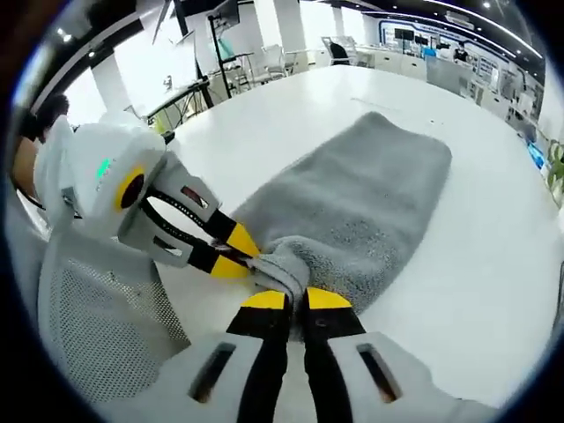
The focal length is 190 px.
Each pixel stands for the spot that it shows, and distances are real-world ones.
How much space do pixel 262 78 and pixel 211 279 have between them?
3184 millimetres

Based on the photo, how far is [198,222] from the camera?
147 millimetres

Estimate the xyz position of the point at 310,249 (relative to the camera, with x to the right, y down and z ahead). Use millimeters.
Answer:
(15, 33, 139)

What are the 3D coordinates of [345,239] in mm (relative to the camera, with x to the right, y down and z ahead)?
(49, 30, 162)

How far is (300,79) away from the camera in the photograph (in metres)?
0.665

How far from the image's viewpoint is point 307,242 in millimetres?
148

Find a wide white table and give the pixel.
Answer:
[493,264]

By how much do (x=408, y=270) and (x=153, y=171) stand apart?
23.5cm

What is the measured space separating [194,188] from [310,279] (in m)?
0.117

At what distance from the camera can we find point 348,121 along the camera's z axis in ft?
1.136

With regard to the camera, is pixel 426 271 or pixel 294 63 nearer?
pixel 426 271

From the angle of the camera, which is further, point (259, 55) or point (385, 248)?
point (259, 55)

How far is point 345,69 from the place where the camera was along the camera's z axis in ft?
2.532

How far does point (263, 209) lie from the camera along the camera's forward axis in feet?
0.664

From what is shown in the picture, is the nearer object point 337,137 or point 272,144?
point 337,137

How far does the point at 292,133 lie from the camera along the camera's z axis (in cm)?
34.1

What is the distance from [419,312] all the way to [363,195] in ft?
0.458

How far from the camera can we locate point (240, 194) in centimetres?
25.5
